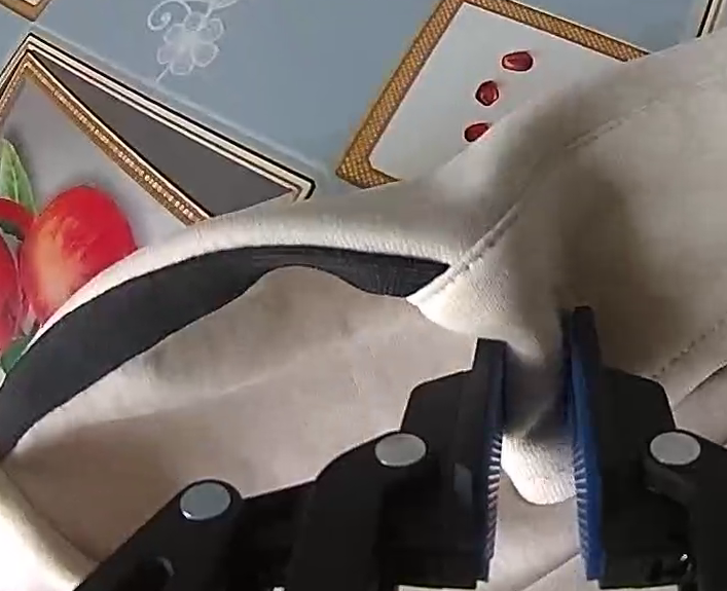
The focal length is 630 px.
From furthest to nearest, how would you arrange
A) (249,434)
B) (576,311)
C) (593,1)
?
1. (593,1)
2. (249,434)
3. (576,311)

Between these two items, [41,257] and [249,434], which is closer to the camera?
[249,434]

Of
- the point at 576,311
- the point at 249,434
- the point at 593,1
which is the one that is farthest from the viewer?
the point at 593,1

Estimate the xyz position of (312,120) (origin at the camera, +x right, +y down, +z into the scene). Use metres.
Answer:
(-0.015, -0.048, 0.171)

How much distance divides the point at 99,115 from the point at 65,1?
0.206ft

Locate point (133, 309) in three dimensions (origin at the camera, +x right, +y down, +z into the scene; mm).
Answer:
(-50, 5, 129)

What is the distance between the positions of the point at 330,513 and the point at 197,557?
1.7 cm

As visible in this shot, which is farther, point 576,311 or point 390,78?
point 390,78

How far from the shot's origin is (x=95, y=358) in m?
0.133

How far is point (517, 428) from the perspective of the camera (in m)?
0.116

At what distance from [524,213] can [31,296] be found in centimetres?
14.8

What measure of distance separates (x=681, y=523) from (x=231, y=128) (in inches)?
6.00

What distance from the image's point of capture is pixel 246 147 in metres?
0.173

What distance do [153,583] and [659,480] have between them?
0.062 metres

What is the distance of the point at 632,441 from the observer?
0.257ft

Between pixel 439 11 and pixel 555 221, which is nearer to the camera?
pixel 555 221

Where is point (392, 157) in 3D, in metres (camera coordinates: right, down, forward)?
(0.007, -0.036, 0.164)

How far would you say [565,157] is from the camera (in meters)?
0.116

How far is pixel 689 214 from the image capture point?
0.373 feet

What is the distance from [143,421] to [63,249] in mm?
68

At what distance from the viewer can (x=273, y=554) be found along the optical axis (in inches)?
2.94

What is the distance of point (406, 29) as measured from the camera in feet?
0.568

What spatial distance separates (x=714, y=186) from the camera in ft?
0.370
